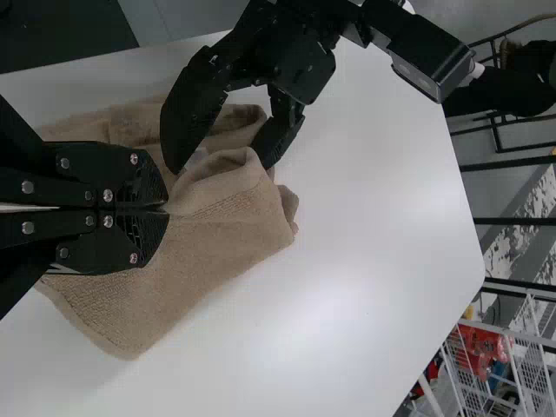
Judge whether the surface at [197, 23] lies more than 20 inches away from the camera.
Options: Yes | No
Yes
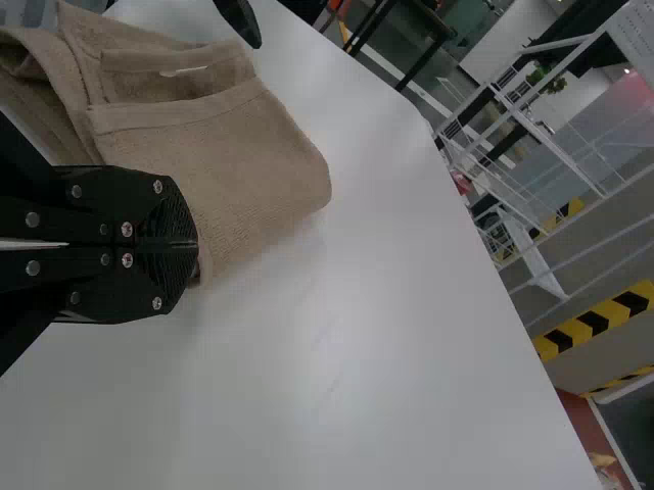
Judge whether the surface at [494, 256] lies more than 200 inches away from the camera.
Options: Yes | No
No
